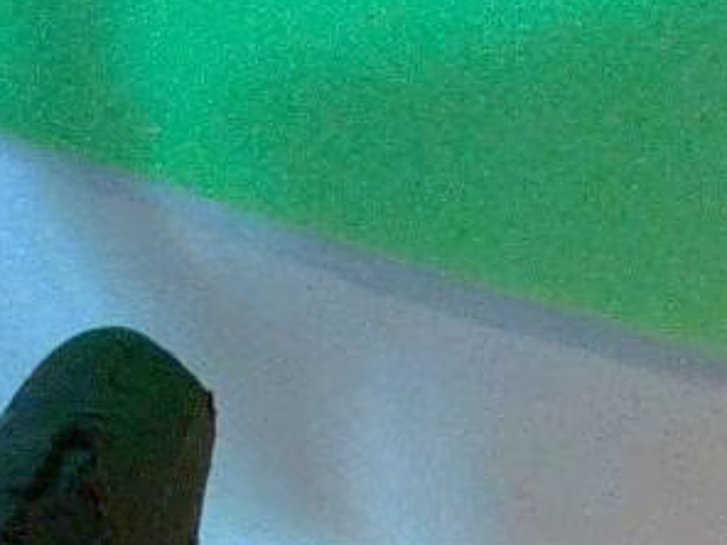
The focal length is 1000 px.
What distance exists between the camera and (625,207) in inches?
12.57

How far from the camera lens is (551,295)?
1.181 ft

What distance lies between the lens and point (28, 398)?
0.086 m

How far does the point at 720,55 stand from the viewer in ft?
0.899

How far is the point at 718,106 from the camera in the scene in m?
0.282
